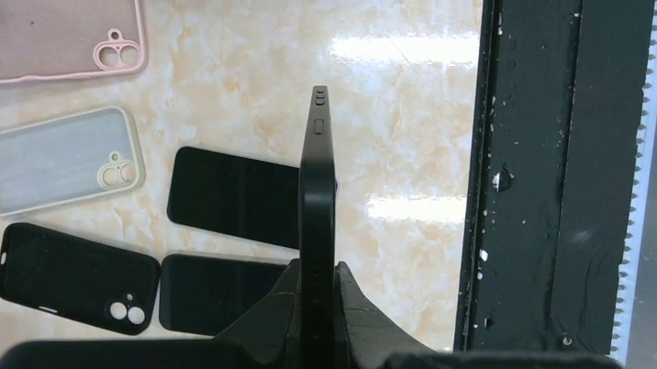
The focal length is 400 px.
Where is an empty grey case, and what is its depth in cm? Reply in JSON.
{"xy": [60, 161], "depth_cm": 36.2}
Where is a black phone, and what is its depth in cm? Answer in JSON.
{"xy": [317, 184], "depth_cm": 8.8}
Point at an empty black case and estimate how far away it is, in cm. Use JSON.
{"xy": [73, 275], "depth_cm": 36.9}
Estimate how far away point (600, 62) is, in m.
0.313
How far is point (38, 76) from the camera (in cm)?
34.9
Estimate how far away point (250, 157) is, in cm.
34.9
